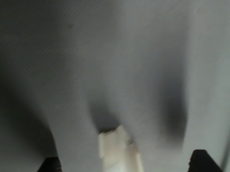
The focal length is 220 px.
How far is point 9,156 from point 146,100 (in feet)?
0.294

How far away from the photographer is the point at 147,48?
4.00 inches

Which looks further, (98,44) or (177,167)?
(177,167)

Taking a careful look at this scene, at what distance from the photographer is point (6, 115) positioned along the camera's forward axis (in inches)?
4.60

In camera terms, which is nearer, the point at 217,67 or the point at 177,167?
the point at 217,67

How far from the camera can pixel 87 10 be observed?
93mm

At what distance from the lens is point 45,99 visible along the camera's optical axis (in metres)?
0.114

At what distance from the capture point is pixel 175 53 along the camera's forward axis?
0.104m

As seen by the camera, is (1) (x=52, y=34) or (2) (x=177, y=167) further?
(2) (x=177, y=167)

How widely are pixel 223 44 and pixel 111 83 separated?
0.056m

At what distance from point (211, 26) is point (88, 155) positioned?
101 mm

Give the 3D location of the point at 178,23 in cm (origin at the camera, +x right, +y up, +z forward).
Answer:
(2.8, 2.7, 9.6)

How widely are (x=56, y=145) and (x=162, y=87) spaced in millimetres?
72

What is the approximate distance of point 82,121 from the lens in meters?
0.123

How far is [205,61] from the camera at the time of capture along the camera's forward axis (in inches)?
4.24

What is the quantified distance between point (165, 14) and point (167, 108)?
0.052m

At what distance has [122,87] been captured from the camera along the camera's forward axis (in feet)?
0.369

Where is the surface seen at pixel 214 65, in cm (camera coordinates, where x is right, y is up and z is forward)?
(4.9, 1.0, 11.0)

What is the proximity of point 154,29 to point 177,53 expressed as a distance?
17 mm

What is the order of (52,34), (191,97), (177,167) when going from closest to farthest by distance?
1. (52,34)
2. (191,97)
3. (177,167)

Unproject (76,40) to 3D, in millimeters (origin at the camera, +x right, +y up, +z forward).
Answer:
(-17, 20, 97)

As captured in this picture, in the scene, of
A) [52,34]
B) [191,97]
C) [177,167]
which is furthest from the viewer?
[177,167]

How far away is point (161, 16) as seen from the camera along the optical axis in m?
0.094
